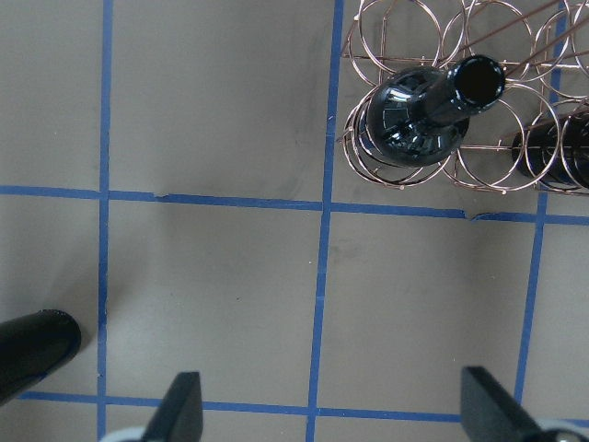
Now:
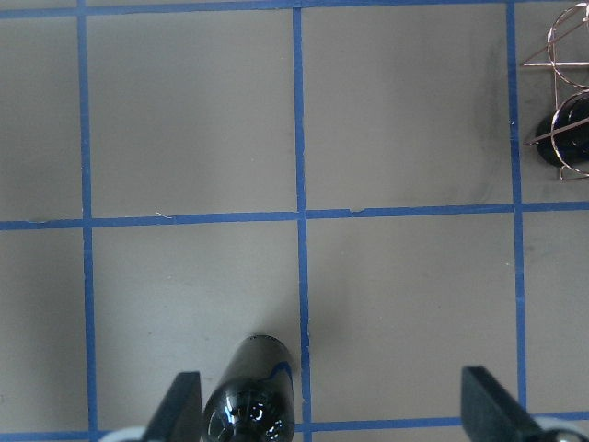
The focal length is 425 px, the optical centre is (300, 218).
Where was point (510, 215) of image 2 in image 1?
[318, 214]
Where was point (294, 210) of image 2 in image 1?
[97, 189]
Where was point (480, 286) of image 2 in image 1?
[281, 282]
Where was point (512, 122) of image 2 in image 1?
[329, 116]
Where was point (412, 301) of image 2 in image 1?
[211, 290]
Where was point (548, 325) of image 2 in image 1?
[346, 325]
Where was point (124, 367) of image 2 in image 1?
out of view
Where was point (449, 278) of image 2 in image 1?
[250, 271]
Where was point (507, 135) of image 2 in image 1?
[323, 131]
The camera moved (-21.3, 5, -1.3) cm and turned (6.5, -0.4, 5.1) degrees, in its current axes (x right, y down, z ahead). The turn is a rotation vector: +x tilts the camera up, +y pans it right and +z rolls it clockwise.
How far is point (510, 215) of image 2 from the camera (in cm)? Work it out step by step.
In image 1: (318, 214)
Lens distortion: small
Without the rotation = (318, 214) rotated by (-6.5, 0.4, -5.1) degrees = (323, 261)
Disparity in x = 323 - 510 = -187 px
Pixels from centre = 323 - 300 = 23 px
Depth = (focal length × move right - pixels from centre × move ahead) / disparity = (425 × (-21.3) - 23 × (-1.3)) / (-187) = (-9052.5 - (-29.9)) / (-187) = -9022.6 / (-187) = 48.2 cm
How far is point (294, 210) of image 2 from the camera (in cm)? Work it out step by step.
In image 1: (97, 189)
Lens distortion: small
Without the rotation = (97, 189) rotated by (-6.5, 0.4, -5.1) degrees = (101, 255)
Disparity in x = 101 - 294 = -193 px
Pixels from centre = 101 - 300 = -199 px
Depth = (focal length × move right - pixels from centre × move ahead) / disparity = (425 × (-21.3) - (-199) × (-1.3)) / (-193) = (-9052.5 - 258.7) / (-193) = -9311.2 / (-193) = 48.2 cm
